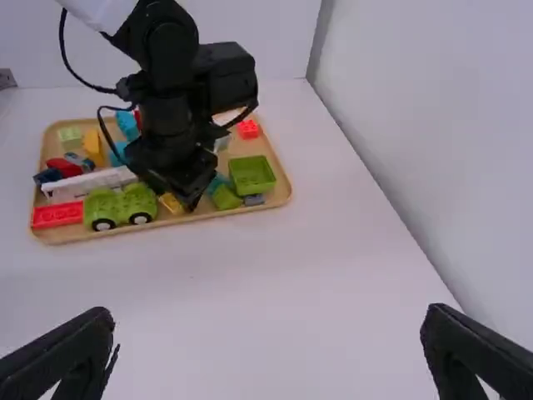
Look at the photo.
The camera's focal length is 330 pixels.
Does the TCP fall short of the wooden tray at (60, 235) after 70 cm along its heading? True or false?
False
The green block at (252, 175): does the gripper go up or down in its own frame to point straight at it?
down
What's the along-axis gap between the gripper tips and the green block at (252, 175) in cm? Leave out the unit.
40.7
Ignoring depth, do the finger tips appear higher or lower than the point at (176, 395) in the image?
Higher
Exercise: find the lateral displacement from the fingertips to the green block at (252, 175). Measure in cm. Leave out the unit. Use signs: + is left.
2.5
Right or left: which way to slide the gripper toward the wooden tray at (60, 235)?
left
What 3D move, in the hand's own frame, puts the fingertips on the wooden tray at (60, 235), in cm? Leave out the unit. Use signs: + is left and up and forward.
28.3, -15.7, 30.5
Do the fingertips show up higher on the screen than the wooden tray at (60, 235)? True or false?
False
